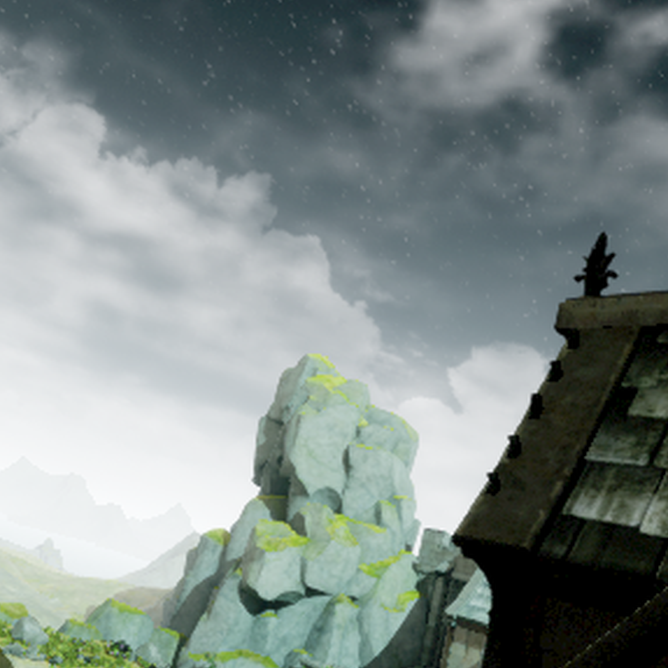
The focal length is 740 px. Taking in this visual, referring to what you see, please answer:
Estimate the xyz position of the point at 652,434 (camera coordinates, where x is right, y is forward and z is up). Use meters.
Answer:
(2.89, 7.24, -0.96)

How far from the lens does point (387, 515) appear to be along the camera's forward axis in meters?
41.4

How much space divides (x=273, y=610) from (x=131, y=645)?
24.6ft

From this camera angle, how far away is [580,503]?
272 inches

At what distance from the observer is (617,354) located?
8.21 metres

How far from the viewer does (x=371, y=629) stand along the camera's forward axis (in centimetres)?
3668

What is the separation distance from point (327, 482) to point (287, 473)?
2.48 m

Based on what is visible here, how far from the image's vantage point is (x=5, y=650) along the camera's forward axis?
28.3 m

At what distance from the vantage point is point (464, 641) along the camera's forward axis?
106 ft

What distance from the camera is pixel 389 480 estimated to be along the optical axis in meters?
42.4

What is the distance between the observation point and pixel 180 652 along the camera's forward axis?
36.5 metres

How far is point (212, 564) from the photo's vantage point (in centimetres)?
4322

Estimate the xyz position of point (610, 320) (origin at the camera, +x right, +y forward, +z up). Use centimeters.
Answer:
(299, 866, 12)

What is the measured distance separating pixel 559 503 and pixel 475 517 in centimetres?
75

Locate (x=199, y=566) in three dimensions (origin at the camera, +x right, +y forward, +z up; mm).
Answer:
(-8318, 43481, -14095)
